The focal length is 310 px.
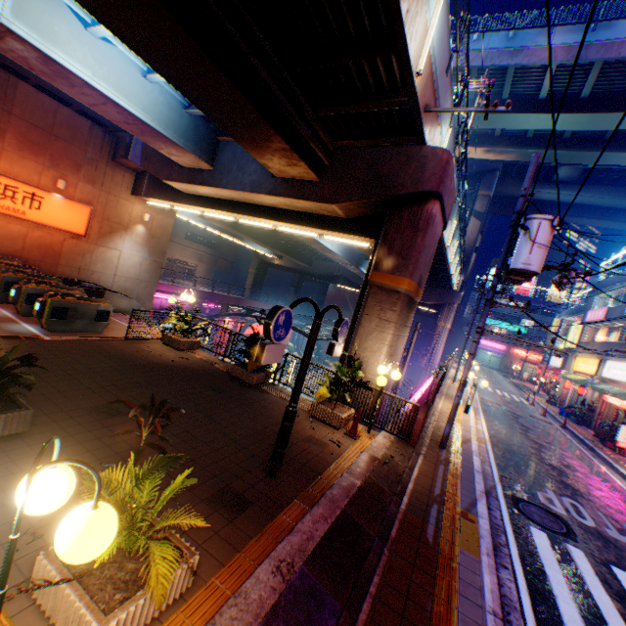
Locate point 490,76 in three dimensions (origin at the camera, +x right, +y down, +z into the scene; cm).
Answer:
(1444, -1921, 2545)

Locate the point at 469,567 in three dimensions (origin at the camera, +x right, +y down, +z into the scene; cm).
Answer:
(264, 431, 529)

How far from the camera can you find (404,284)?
10.5 metres

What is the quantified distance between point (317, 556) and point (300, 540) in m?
0.30

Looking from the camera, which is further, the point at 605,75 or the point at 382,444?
the point at 605,75

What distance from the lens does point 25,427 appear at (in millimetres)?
5031

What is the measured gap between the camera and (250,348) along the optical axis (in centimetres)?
1104

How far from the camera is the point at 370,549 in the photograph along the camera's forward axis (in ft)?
16.3

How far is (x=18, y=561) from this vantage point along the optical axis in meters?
3.22

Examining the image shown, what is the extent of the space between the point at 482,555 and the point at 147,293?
21.9m

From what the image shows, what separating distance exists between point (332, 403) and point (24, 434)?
7.16 m

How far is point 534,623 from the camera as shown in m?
4.82

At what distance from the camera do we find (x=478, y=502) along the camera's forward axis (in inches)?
299

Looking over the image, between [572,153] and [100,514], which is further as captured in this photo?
[572,153]

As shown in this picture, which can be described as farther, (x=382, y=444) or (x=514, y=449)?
(x=514, y=449)

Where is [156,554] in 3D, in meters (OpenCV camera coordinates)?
(-1.43, 2.21, 2.87)

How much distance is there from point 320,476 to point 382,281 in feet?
21.8

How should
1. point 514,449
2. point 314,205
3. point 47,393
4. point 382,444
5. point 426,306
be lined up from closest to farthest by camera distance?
point 47,393, point 382,444, point 314,205, point 514,449, point 426,306

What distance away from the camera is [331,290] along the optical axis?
187ft

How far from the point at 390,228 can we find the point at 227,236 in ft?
104

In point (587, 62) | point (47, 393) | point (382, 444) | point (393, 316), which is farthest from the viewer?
point (587, 62)

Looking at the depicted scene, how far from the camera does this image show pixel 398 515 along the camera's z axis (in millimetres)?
6137

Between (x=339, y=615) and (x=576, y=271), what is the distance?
1050 cm
